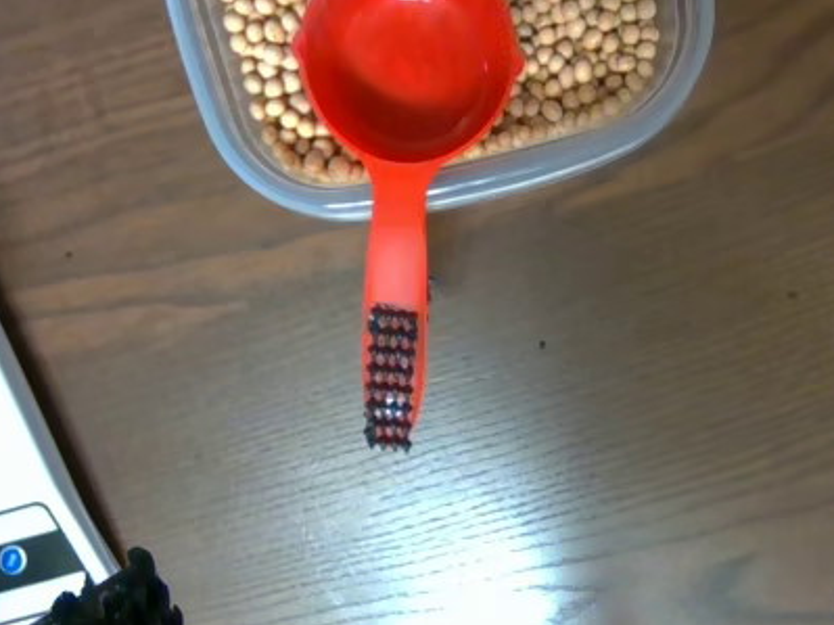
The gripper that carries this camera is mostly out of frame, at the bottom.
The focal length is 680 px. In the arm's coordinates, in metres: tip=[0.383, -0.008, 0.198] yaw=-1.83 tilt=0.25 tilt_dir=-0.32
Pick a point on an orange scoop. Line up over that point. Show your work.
Orange scoop: at (408, 57)
Where the gripper would land: (484, 349)
Offset right in the image ≈ -0.025 m
Offset up in the image ≈ 0.105 m
Image right, in the arm's axes = (cos(yaw), sin(yaw)) = (cos(-1.83), sin(-1.83)) = (-0.256, -0.967)
Image up, in the arm's axes = (-sin(yaw), cos(yaw)) = (0.967, -0.256)
Move = offset right × image right + offset up × image up = -0.025 × (-0.256, -0.967) + 0.105 × (0.967, -0.256) = (0.108, -0.003) m
New position = tip + move = (0.383, -0.008) + (0.108, -0.003) = (0.491, -0.011) m
Length of the move = √(0.108² + (-0.003)²) = 0.108 m
Lined up before the move (within 0.02 m)? 0.108 ≥ 0.02, so no
